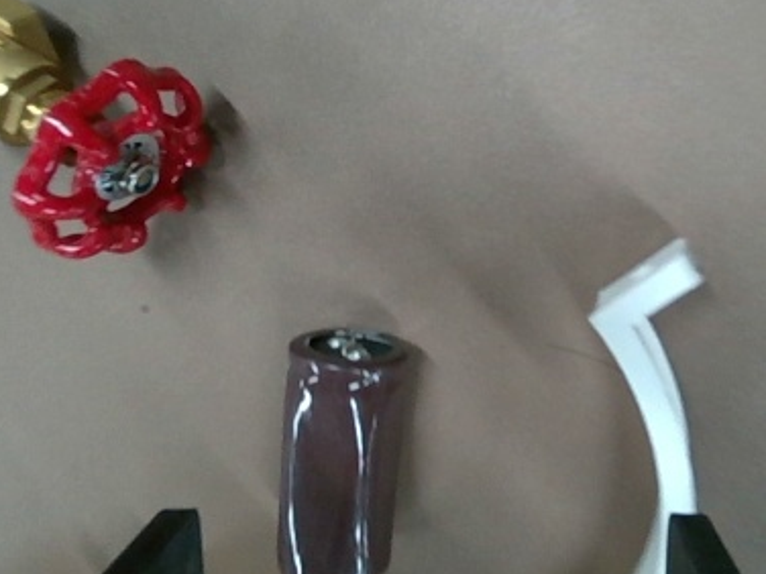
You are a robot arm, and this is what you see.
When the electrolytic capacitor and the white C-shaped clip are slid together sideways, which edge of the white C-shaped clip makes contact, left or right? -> left
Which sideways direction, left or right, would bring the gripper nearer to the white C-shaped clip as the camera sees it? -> right
